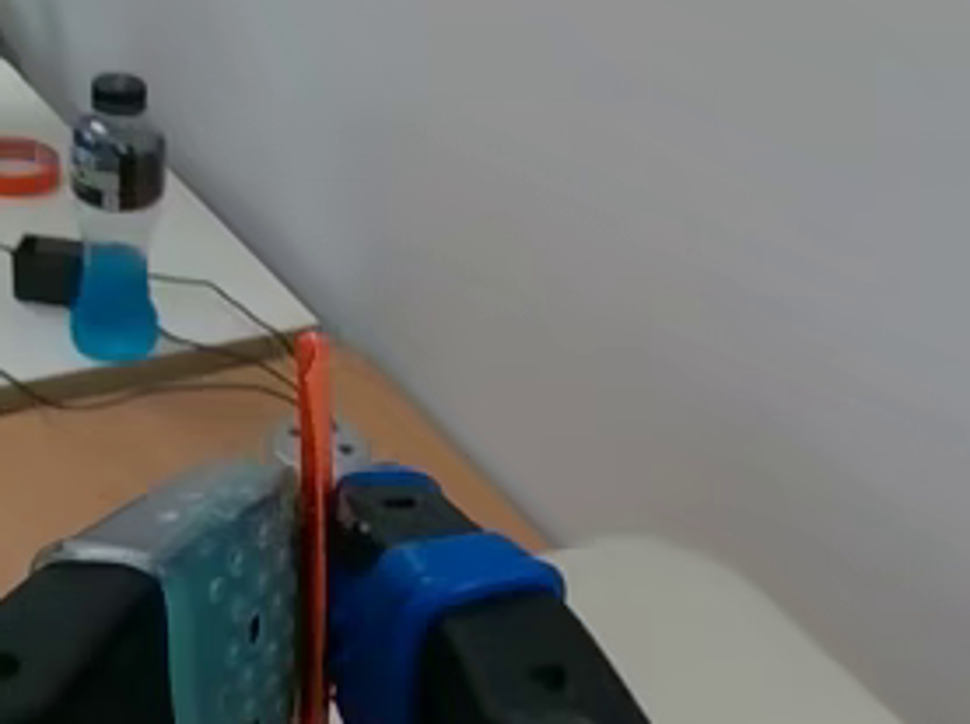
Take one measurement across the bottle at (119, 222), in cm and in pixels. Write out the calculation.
Real span ≈ 22.6 cm
Edges: (119, 75), (119, 358)
Apparent span = 358 − 75 = 283 px
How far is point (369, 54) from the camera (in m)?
1.061
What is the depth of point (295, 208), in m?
1.214
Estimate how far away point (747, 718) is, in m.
0.594
